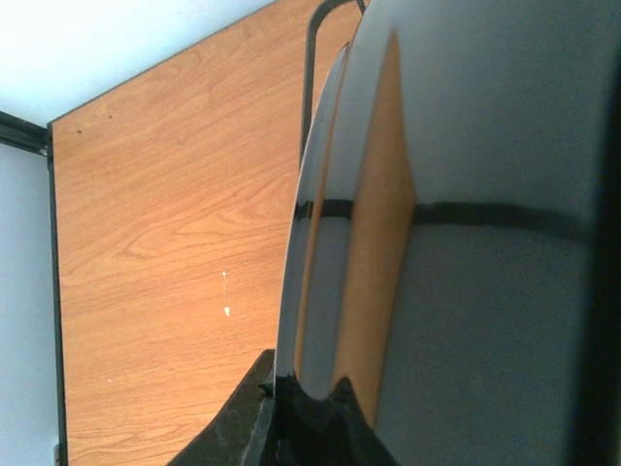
Question: what depth is the spot at 63,203 at
a: 0.457 m b: 0.860 m c: 0.243 m
Answer: a

Question: what depth is the spot at 159,406 at
a: 0.165 m b: 0.244 m c: 0.360 m d: 0.532 m
Answer: c

Question: what depth is the spot at 225,25 at
a: 0.404 m b: 0.744 m
Answer: a

Question: what depth is the spot at 112,379 at
a: 0.388 m b: 0.115 m c: 0.211 m
Answer: a

Question: what depth is the spot at 160,308 at
a: 0.556 m b: 0.377 m
Answer: b

Question: what depth is the spot at 93,120 at
a: 0.456 m b: 0.314 m c: 0.663 m
Answer: a

Question: How far back from the lens is the spot at 65,190?
a: 0.287 m b: 0.458 m
Answer: b

